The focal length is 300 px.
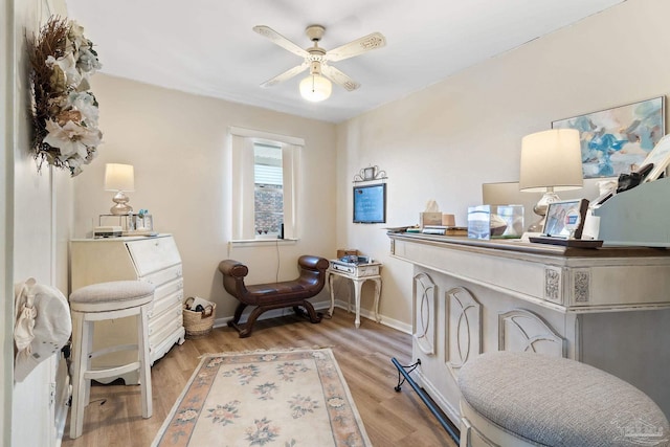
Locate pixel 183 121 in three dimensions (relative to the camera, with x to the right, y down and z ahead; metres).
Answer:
(-1.65, -1.11, 3.30)

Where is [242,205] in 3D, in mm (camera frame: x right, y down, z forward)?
(-1113, -214, 3639)

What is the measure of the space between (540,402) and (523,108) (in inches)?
92.3

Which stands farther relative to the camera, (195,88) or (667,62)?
(195,88)

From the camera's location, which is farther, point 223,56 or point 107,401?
point 223,56

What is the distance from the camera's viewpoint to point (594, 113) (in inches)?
78.1

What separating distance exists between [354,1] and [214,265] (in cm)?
290

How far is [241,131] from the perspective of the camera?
11.8 ft

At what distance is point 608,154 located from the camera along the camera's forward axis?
6.31 ft

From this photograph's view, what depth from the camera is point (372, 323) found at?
361cm

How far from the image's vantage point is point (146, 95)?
3076 mm

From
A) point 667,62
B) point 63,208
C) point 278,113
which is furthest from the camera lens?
point 278,113

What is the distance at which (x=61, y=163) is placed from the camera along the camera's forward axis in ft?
3.62

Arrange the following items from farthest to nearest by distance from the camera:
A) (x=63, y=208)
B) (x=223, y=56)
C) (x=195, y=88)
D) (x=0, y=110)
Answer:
(x=195, y=88), (x=223, y=56), (x=63, y=208), (x=0, y=110)

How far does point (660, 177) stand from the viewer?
3.42ft

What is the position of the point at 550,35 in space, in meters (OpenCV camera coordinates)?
(1.57, -1.37, 2.21)

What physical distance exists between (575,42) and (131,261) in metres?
3.51

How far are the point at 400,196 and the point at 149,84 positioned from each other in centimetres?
290

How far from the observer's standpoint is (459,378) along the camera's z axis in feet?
2.80

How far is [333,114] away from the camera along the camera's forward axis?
4059 mm

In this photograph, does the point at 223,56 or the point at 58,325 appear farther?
the point at 223,56

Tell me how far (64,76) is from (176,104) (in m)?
2.60

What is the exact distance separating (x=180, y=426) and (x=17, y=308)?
54.5 inches
